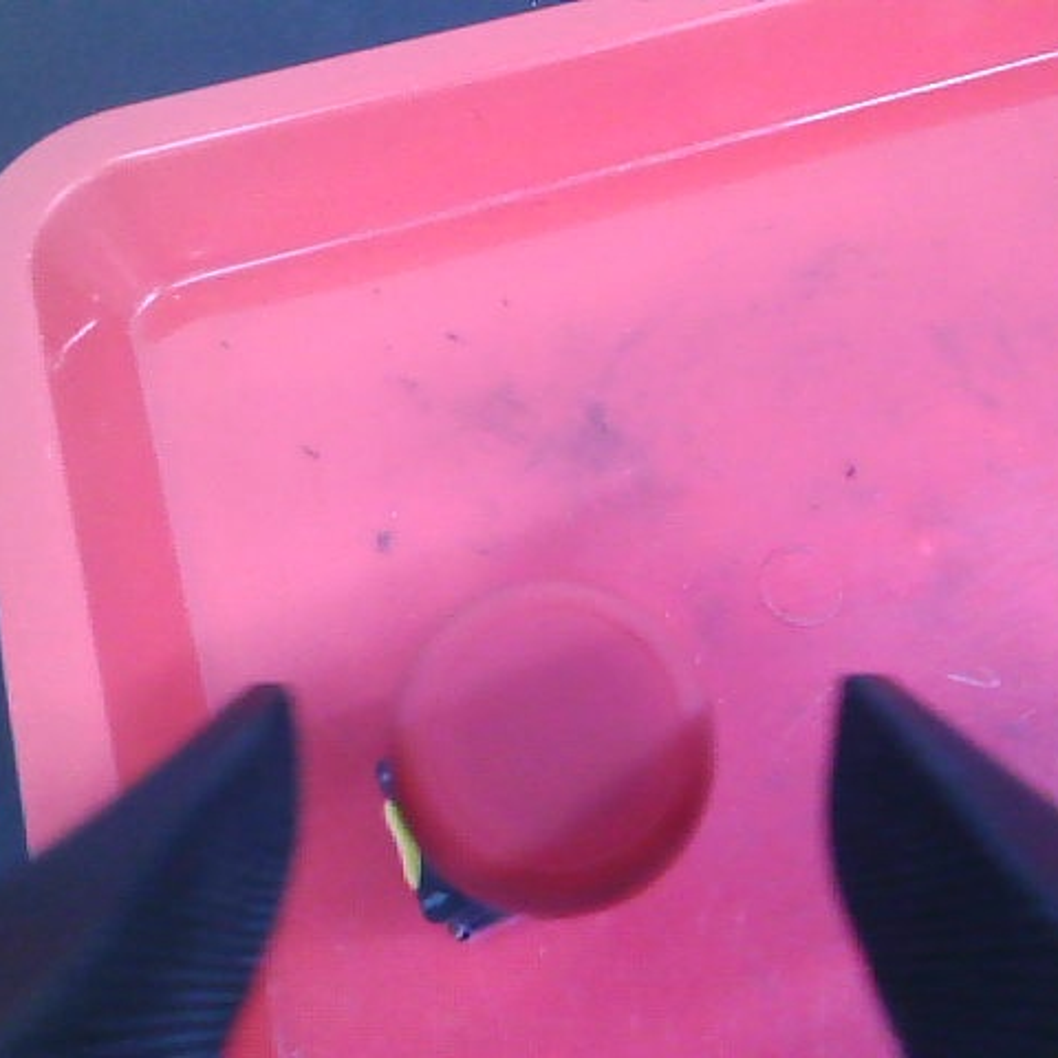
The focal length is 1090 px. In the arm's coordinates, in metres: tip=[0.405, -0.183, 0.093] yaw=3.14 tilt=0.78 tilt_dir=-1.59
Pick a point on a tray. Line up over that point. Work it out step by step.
Tray: at (838, 331)
Where the gripper would land: (570, 769)
Error right in the picture: about 0.064 m
Error up in the picture: about 0.109 m
Picture right, in the arm's axes = (cos(yaw), sin(yaw)) = (cos(3.14), sin(3.14)) = (-1.000, 0.002)
Picture up, in the arm's axes = (-sin(yaw), cos(yaw)) = (-0.002, -1.000)
Move = error right * picture right + error up * picture up = 0.064 * (-1.000, 0.002) + 0.109 * (-0.002, -1.000) = (-0.064, -0.109) m
Goal = tip + move = (0.405, -0.183) + (-0.064, -0.109) = (0.341, -0.292) m
Length of the move = sqrt((-0.064)^2 + (-0.109)^2) = 0.126 m
Lined up to begin with (within 0.02 m)? 0.126 >= 0.02, so no
